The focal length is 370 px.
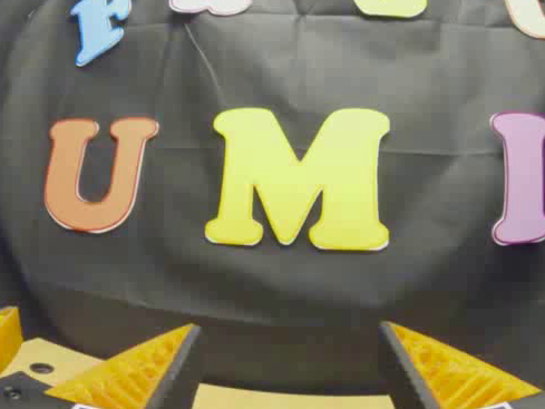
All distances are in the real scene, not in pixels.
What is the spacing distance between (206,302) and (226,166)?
0.297 m

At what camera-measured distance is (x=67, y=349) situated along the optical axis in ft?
2.384

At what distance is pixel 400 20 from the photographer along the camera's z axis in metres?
0.646

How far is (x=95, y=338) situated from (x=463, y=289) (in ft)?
2.626

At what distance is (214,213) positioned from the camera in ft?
2.179

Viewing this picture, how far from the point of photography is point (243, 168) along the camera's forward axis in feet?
2.157

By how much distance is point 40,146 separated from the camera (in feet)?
2.418

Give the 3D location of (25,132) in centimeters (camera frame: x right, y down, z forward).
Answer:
(-61.7, -19.1, 71.5)

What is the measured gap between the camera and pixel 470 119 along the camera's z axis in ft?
1.936

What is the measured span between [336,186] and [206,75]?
0.375 m

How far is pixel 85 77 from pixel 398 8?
0.767 metres

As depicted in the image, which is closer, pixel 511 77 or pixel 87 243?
pixel 511 77

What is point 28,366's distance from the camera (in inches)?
22.83

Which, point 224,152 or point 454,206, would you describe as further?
point 224,152

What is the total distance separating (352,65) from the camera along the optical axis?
25.58 inches

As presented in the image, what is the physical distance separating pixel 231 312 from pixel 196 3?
2.569 ft

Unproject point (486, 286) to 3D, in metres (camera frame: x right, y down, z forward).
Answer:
(0.400, 0.184, 0.573)

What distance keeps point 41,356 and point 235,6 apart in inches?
41.03

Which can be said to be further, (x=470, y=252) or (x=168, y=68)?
(x=168, y=68)

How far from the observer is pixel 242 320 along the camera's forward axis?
642mm

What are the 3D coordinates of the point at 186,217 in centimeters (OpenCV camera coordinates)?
(-16.5, 3.0, 67.4)
